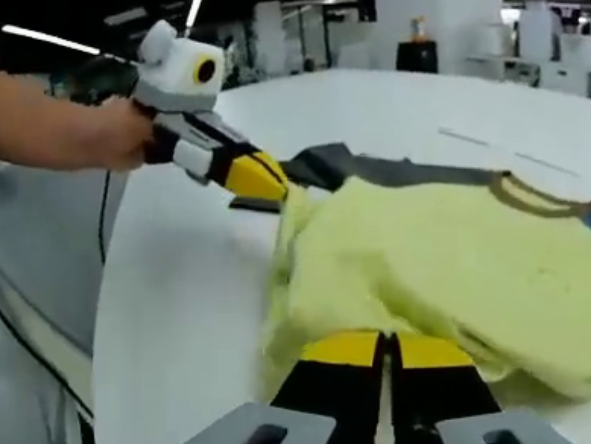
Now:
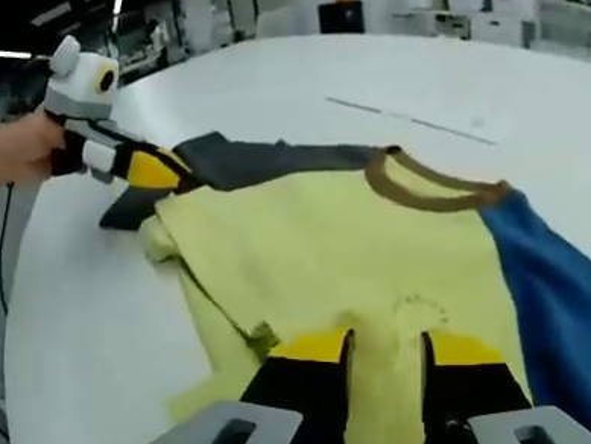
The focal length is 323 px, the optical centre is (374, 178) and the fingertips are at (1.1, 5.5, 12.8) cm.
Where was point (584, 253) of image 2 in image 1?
out of view
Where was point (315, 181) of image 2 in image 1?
[450, 191]
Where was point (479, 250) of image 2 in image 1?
[583, 241]
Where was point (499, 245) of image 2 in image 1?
out of view
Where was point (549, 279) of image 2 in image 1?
out of view
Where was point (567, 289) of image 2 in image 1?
out of view
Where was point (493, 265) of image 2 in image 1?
out of view
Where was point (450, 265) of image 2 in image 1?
[563, 251]
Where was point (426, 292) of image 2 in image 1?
[551, 267]
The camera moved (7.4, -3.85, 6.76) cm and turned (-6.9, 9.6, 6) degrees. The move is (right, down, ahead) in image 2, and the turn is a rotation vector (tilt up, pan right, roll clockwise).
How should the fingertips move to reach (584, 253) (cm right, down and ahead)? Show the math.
Match in image 1: out of view, so can't triangulate
Depth by eye ≈ 18.9 cm
Right of the camera ≈ 14.7 cm
Down from the camera ≈ 5.2 cm
From the fingertips = (right, down, depth) - fingertips = (14.7, 5.2, 18.9) - (1.1, 5.5, 12.8) = (13.6, -0.3, 6.1) cm
If I closed now, would that point be between the fingertips? no
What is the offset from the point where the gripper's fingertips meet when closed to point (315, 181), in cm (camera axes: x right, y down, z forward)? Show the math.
Match in image 1: (450, 191)
Lens distortion: small
With the camera's turn undone = (450, 191) rotated by (6.9, -9.6, -6) degrees = (394, 147)
Disparity in x = 394 - 315 = 79 px
Pixels from centre = 394 - 374 = 20 px
Depth = (focal length * move right - pixels from centre * move ahead) / disparity = (323 * 7.4 - 20 * 6.76) / 79 = (2390.2 - 135.2) / 79 = 2255 / 79 = 28.5 cm
Right of the camera = (x - centre x) * depth / focal length = (315 - 374) * 28.5 / 323 = -5.2 cm
Down from the camera = (y - centre y) * depth / focal length = (181 - 178) * 28.5 / 323 = 0.3 cm
From the fingertips = (right, down, depth) - fingertips = (-5.2, 0.3, 28.5) - (1.1, 5.5, 12.8) = (-6.3, -5.2, 15.7) cm
If I closed now, would that point be between the fingertips? no
